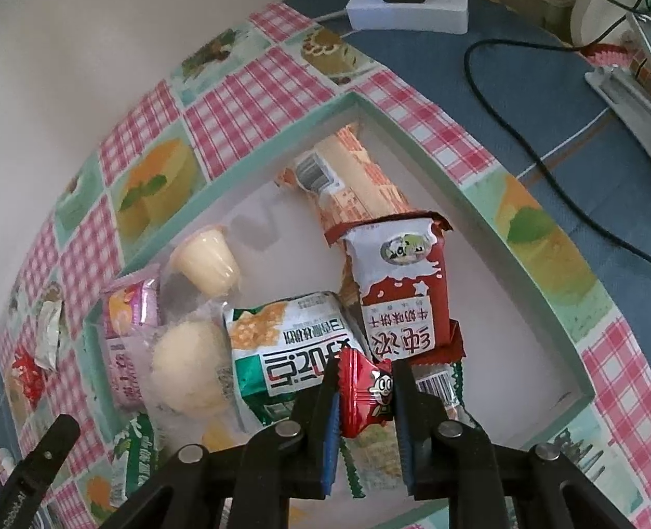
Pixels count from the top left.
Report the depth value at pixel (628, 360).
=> Approximately 4.6 inches.
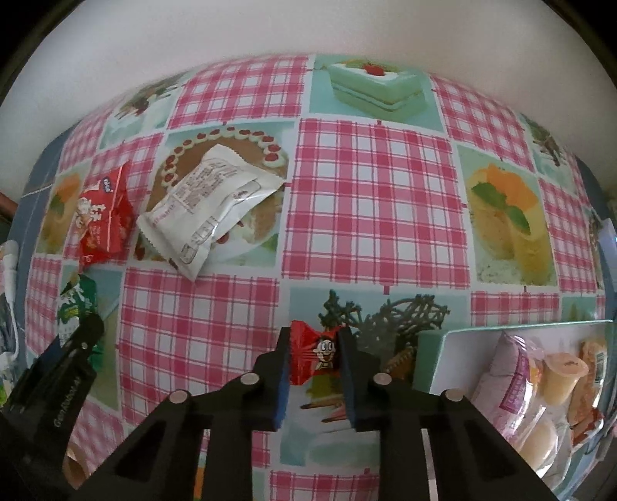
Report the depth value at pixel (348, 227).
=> Approximately 5.5 inches.
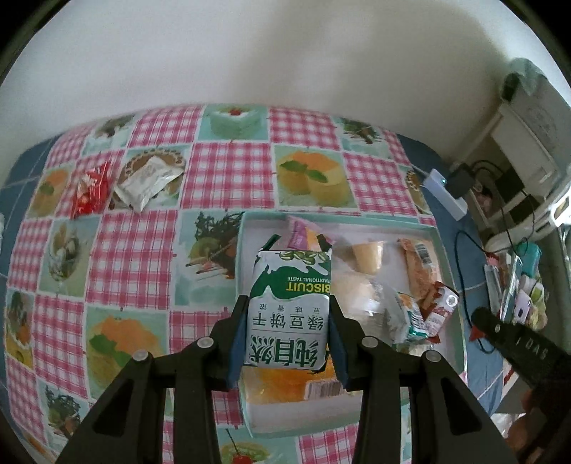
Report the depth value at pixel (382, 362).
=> Approximately 2.5 inches.
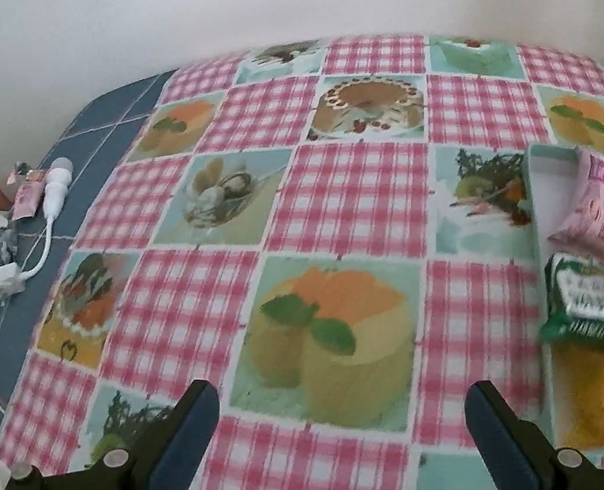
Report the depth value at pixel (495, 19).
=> Approximately 14.6 inches.
